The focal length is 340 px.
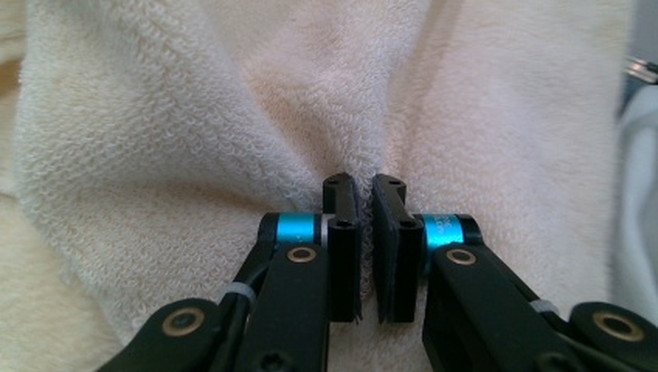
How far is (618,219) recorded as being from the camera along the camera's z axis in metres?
0.191

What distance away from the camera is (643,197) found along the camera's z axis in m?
0.197

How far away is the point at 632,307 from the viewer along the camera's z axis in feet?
0.544

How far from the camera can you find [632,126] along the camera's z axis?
0.768 ft

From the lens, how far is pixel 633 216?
191 mm
